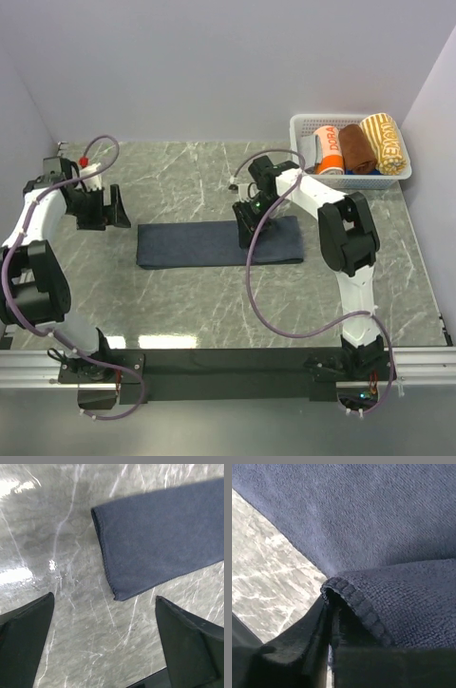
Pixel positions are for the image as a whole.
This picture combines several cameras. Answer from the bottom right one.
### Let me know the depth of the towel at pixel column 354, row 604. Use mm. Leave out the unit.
105

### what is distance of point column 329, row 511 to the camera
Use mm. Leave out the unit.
159

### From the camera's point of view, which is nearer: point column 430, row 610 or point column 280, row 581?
point column 430, row 610

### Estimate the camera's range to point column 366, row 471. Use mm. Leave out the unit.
133

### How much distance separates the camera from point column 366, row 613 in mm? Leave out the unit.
100

